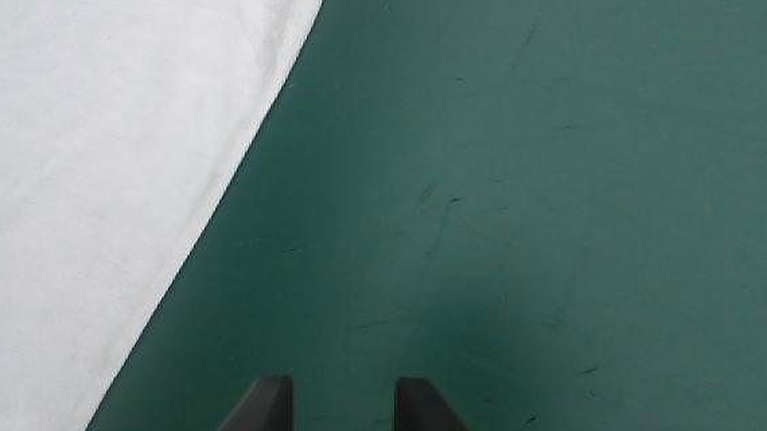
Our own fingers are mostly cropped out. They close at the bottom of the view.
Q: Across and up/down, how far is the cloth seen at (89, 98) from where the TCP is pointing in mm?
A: Left by 129 millimetres / up by 24 millimetres
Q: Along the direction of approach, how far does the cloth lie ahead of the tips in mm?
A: About 248 millimetres
